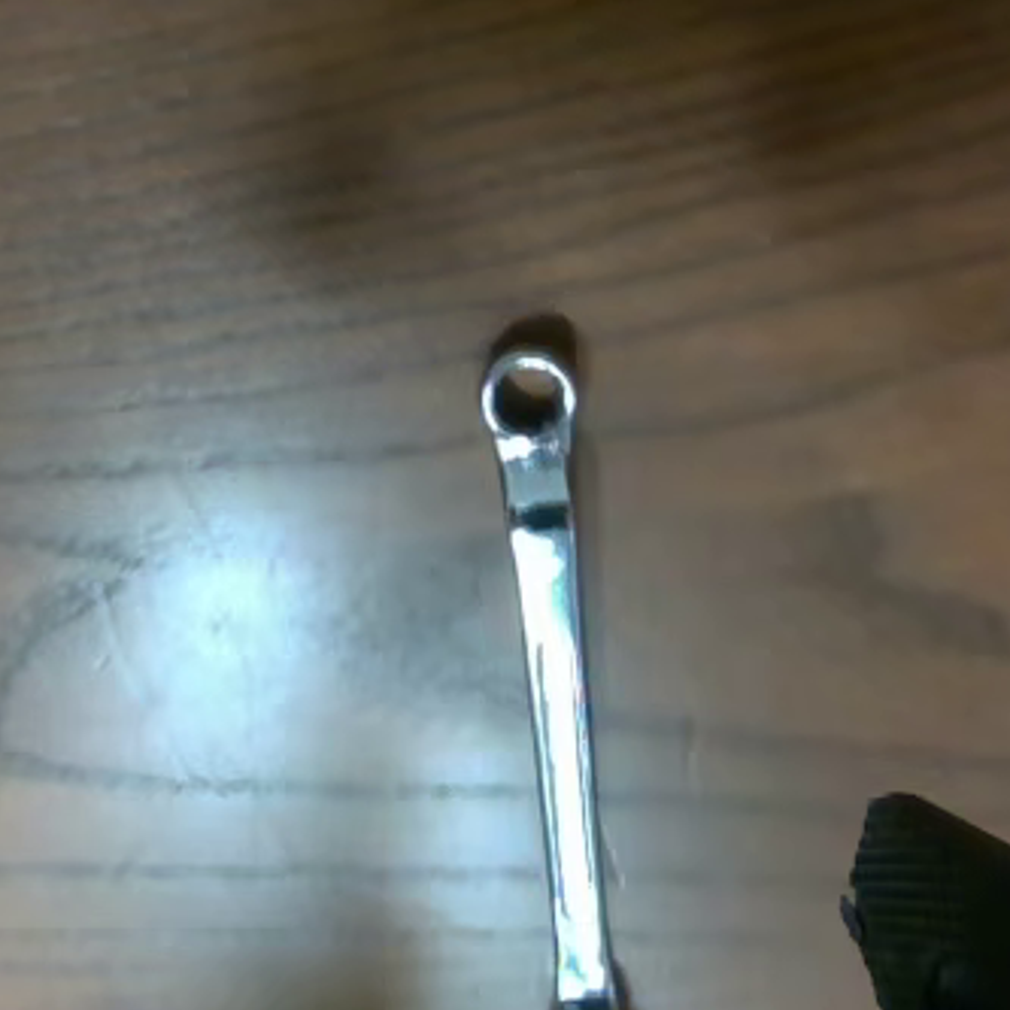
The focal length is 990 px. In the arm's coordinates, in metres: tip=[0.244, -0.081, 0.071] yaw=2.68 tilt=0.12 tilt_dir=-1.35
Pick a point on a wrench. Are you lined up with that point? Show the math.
Wrench: at (526, 380)
Where the gripper would land: (413, 551)
Offset right in the image ≈ 0.018 m
Offset up in the image ≈ 0.031 m
Image right, in the arm's axes = (cos(yaw), sin(yaw)) = (cos(2.68), sin(2.68)) = (-0.895, 0.445)
Image up, in the arm's axes = (-sin(yaw), cos(yaw)) = (-0.445, -0.895)
Move = offset right × image right + offset up × image up = 0.018 × (-0.895, 0.445) + 0.031 × (-0.445, -0.895) = (-0.030, -0.020) m
Goal = tip + move = (0.244, -0.081) + (-0.030, -0.020) = (0.214, -0.101) m
Distance to move = √((-0.030)² + (-0.020)²) = 0.036 m
Lined up (within 0.02 m)? 0.036 ≥ 0.02, so no
